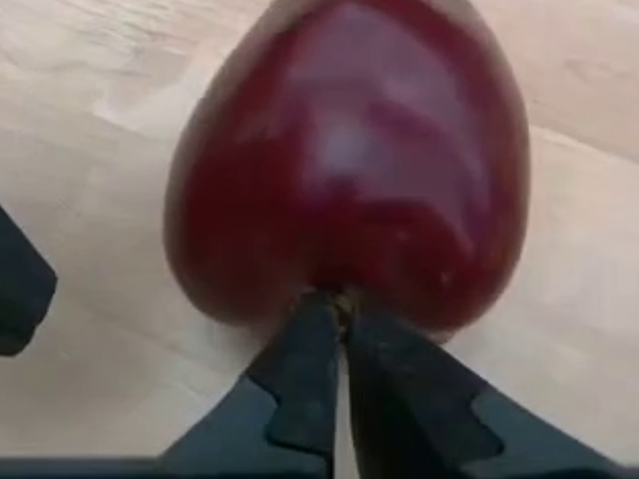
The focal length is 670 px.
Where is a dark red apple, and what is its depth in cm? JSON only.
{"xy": [350, 190], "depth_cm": 10.9}
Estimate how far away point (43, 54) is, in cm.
19.3
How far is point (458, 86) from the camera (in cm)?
11.8
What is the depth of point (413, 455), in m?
0.07
